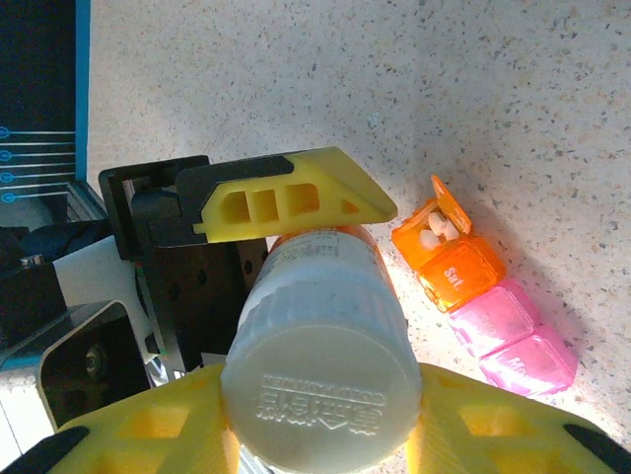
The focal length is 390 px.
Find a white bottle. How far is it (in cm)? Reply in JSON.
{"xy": [320, 379], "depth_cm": 7.5}
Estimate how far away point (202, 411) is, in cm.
6.8
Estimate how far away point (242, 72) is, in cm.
32.5
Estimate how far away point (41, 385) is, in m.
0.09
